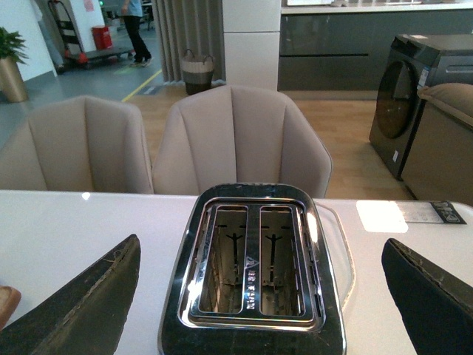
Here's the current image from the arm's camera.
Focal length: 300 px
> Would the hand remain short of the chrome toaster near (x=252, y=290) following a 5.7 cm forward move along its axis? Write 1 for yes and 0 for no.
1
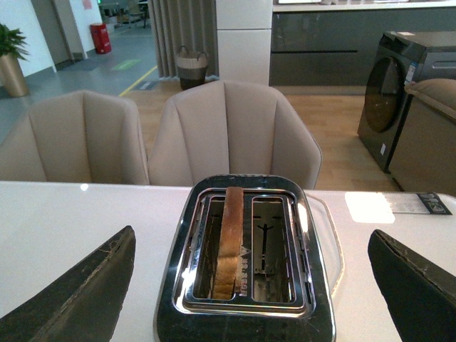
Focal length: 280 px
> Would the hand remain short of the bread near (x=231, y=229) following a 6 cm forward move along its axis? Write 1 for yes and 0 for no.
1
